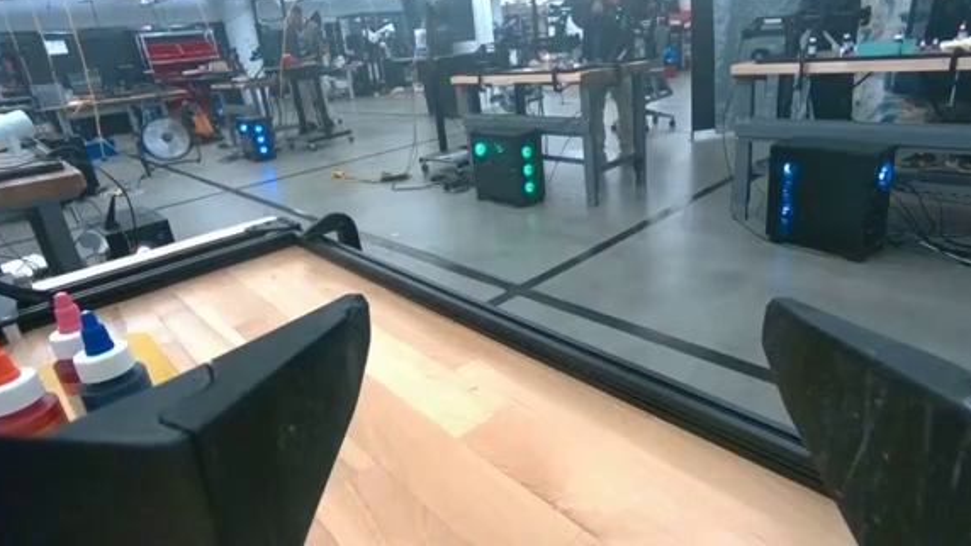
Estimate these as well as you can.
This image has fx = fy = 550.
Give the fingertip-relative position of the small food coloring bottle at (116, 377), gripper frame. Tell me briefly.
Go 25.2 cm left, 13.5 cm down and 17.9 cm forward.

